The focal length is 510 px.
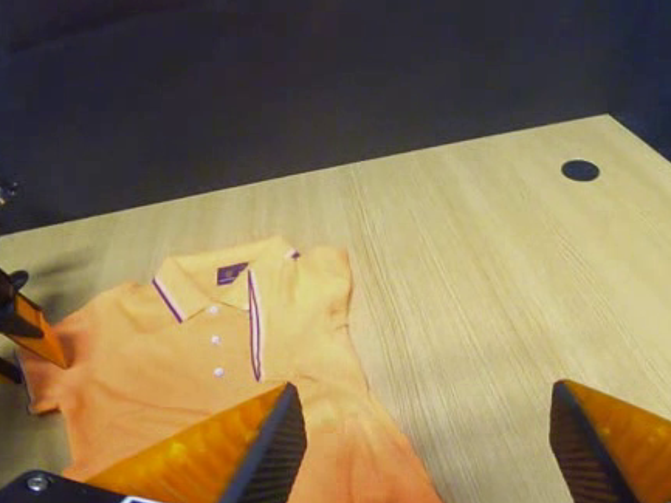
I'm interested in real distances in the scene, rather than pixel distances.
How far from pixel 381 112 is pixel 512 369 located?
1.373ft

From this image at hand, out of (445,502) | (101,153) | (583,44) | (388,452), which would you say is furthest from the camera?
(101,153)

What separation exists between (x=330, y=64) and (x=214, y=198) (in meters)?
0.271

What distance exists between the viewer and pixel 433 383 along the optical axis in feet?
1.315

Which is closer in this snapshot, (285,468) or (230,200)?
(285,468)

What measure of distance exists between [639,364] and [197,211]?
0.577m

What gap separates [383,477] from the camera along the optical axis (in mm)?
338

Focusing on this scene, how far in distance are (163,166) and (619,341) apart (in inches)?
24.34

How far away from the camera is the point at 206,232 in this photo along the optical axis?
2.083 feet

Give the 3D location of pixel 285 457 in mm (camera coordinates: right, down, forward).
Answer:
(-16, 68, 133)

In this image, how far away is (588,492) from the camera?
9.9cm

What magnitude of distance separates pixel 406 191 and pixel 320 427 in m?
0.369

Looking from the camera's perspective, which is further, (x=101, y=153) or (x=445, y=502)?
(x=101, y=153)

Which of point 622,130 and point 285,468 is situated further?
point 622,130

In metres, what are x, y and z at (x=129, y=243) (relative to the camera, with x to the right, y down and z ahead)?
(-0.284, -0.004, 0.642)

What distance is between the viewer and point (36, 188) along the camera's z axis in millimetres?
673

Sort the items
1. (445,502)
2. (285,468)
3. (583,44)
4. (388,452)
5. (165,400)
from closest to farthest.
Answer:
(285,468) < (445,502) < (388,452) < (165,400) < (583,44)

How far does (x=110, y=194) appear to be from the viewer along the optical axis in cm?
70.1

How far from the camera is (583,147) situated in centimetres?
63.1

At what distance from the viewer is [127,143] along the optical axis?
63.7 cm

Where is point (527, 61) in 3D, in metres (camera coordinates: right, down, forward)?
(0.254, -0.288, 0.584)

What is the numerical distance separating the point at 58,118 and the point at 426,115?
0.522m

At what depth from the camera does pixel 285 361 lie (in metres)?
0.434
